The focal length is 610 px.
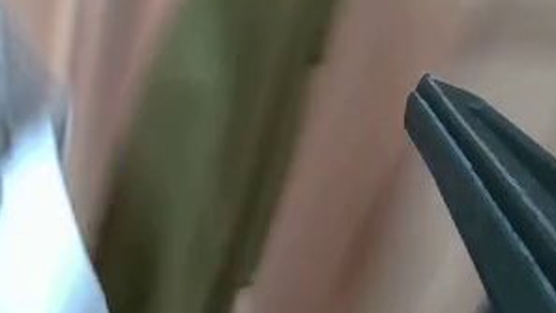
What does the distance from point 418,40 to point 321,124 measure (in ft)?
0.537

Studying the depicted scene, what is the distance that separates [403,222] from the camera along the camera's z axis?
0.840 metres

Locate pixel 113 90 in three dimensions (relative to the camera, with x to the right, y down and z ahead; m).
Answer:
(-0.249, -0.099, 0.891)

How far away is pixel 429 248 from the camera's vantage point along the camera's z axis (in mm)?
843

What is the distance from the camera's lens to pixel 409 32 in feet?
2.386

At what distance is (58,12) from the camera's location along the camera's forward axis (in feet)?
2.839

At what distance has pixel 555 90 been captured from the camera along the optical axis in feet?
2.312

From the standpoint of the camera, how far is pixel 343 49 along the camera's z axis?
0.762 m

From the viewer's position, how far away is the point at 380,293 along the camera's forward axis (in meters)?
0.901

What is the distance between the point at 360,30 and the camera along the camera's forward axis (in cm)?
74.5

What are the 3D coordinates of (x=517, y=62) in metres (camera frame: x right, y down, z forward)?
(0.249, -0.101, 0.704)

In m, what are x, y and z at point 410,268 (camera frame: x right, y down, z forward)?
(0.171, 0.149, 0.868)

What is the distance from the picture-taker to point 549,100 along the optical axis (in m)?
0.710
